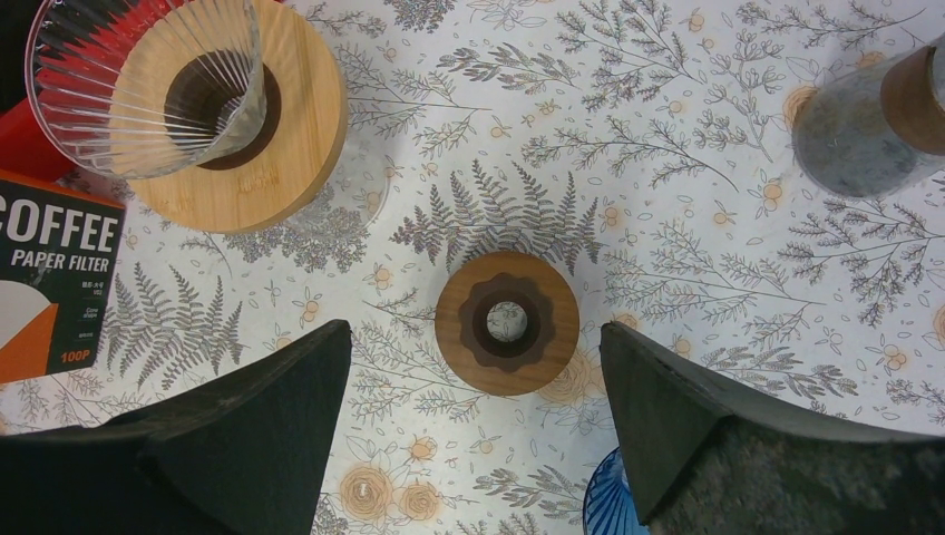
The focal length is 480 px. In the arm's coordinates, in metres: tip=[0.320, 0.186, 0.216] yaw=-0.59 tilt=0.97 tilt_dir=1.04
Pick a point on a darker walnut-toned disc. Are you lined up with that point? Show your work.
Darker walnut-toned disc: at (513, 367)
Going straight down, the gripper lands at: (504, 323)
Offset right in the picture ≈ 0.007 m
Offset up in the picture ≈ -0.030 m
Picture right, in the arm's axes = (cos(yaw), sin(yaw)) = (cos(-0.59), sin(-0.59)) = (0.831, -0.556)
Picture up, in the arm's axes = (-sin(yaw), cos(yaw)) = (0.556, 0.831)
Move = offset right × picture right + offset up × picture up = 0.007 × (0.831, -0.556) + (-0.030) × (0.556, 0.831) = (-0.011, -0.029) m
Target = tip + move = (0.320, 0.186) + (-0.011, -0.029) = (0.309, 0.157) m
Distance to move = √((-0.011)² + (-0.029)²) = 0.031 m
Lined up (within 0.02 m)? 0.031 ≥ 0.02, so no
